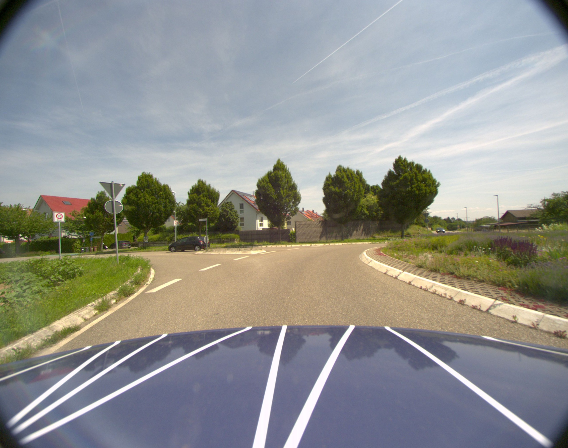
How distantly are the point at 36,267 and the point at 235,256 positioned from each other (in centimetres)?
1093

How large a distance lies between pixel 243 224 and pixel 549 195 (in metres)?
69.3

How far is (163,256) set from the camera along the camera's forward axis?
53.2ft

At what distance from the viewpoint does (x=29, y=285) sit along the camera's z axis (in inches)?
339

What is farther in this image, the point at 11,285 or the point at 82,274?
the point at 11,285

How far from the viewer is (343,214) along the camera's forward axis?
23185 mm

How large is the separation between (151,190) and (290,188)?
17.5m

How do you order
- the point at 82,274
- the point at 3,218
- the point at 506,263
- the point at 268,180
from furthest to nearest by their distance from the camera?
the point at 3,218 → the point at 268,180 → the point at 82,274 → the point at 506,263

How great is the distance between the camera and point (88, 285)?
21.0 feet

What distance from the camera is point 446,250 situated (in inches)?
327

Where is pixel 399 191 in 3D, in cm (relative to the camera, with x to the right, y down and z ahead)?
(1417, -433, 2479)

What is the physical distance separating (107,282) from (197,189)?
19.1 metres

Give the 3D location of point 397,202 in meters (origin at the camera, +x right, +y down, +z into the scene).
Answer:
(14.16, -2.95, 25.09)

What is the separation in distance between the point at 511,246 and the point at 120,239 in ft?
180

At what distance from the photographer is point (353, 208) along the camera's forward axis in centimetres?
2279

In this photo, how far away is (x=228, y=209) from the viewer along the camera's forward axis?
30.5 metres

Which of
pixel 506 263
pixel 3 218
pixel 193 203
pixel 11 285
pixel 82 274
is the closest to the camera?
pixel 506 263

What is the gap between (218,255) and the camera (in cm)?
1512

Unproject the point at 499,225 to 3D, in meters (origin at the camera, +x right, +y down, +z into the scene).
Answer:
(57.62, -0.15, 53.60)

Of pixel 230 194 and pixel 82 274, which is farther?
pixel 230 194

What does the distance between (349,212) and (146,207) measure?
24258mm

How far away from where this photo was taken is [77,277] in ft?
26.9

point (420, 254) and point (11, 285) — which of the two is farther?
point (11, 285)
